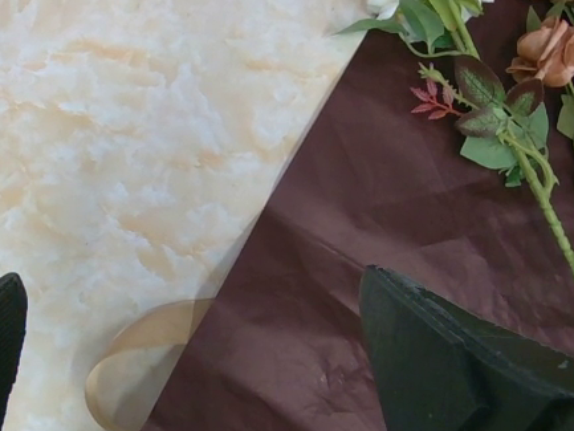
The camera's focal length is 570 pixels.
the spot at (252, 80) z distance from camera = 37.8 centimeters
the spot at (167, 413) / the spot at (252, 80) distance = 21.4 centimeters
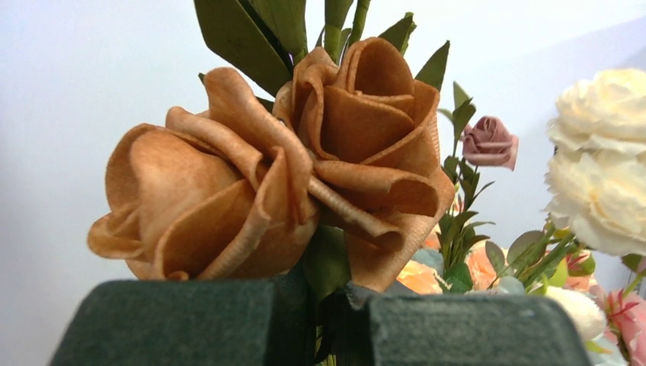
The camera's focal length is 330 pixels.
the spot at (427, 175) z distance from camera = 7.5 centimeters
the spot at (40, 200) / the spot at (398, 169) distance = 44.7 centimeters
